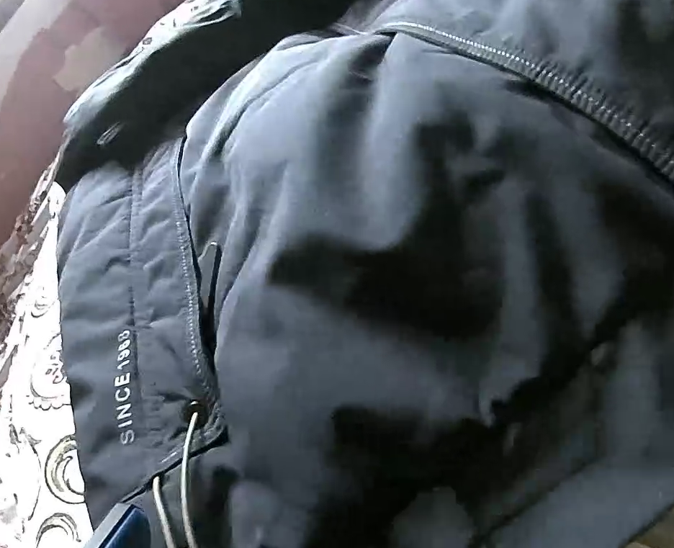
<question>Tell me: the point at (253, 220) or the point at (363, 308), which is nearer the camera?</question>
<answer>The point at (363, 308) is closest.</answer>
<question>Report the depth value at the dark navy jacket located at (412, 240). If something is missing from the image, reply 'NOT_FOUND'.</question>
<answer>Somewhere near 10.7 cm.</answer>
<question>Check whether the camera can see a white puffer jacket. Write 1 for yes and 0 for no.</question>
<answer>0</answer>
